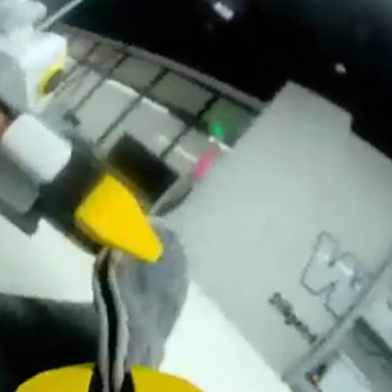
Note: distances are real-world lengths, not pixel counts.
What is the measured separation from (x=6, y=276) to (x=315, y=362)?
1931 millimetres

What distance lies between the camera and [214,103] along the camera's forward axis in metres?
3.92

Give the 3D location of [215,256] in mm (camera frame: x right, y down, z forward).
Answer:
(175, 500, 2674)

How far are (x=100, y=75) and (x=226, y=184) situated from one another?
126.00 inches

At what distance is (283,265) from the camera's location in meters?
2.56

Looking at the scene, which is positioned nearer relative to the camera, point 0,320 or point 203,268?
point 0,320

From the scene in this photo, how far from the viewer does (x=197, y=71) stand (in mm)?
4138

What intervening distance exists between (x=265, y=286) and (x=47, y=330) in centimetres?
254.7

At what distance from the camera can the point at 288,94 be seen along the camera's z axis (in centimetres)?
291.0

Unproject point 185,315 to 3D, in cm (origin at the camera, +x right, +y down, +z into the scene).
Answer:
(-1.3, 22.4, 57.9)

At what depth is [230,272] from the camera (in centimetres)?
263.0

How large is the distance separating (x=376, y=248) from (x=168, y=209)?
1.86m

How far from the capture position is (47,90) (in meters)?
0.19

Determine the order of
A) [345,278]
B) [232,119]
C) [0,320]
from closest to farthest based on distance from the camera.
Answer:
[0,320], [345,278], [232,119]

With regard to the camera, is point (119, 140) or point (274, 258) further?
point (119, 140)

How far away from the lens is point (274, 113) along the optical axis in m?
2.88

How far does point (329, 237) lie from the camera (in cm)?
252.9

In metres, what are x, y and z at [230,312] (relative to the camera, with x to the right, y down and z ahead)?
(0.324, 0.942, 2.538)

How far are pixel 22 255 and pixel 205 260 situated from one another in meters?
2.47

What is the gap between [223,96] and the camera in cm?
391.6

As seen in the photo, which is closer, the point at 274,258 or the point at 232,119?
the point at 274,258

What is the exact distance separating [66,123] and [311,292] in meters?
2.35

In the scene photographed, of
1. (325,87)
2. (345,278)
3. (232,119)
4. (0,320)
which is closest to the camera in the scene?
(0,320)
